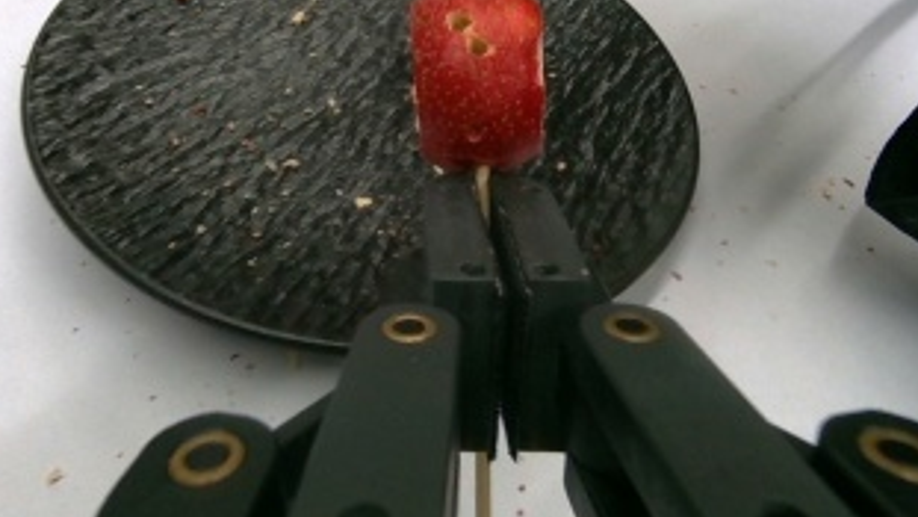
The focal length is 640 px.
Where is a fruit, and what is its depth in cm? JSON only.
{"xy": [479, 90], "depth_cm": 8.8}
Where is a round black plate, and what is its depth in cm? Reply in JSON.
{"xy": [231, 169], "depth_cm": 18.3}
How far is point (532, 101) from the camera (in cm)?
9.1
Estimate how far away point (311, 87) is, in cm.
21.4
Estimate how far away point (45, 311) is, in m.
0.162
